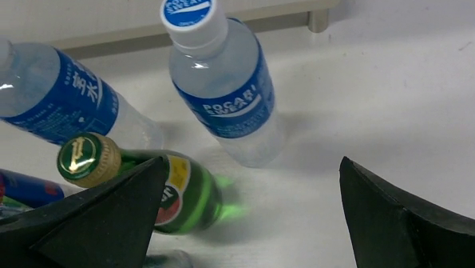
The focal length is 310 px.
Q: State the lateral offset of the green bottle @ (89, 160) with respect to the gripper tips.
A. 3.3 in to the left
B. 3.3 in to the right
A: A
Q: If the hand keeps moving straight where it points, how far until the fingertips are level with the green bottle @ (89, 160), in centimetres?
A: 0.8 cm.
